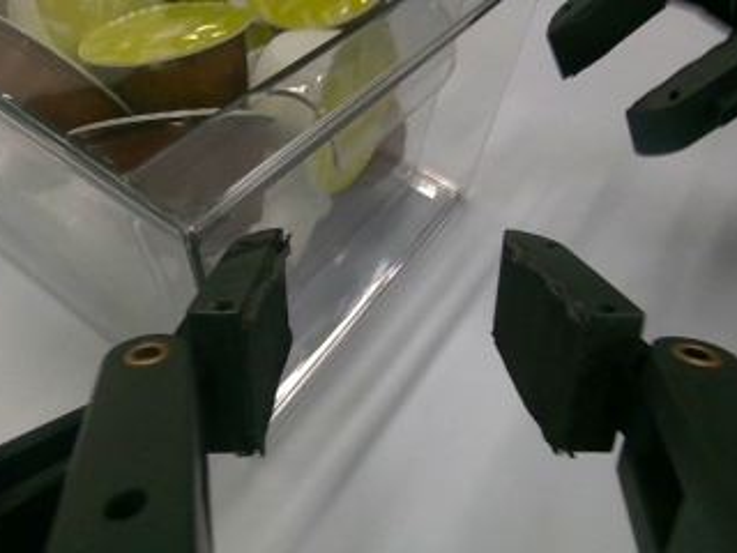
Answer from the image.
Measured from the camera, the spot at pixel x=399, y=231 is 23cm away.
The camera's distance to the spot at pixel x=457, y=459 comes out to 17cm.
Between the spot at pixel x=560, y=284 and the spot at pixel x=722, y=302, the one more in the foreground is the spot at pixel x=560, y=284.
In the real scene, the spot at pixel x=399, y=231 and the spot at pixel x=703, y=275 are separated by 14cm, point to point.
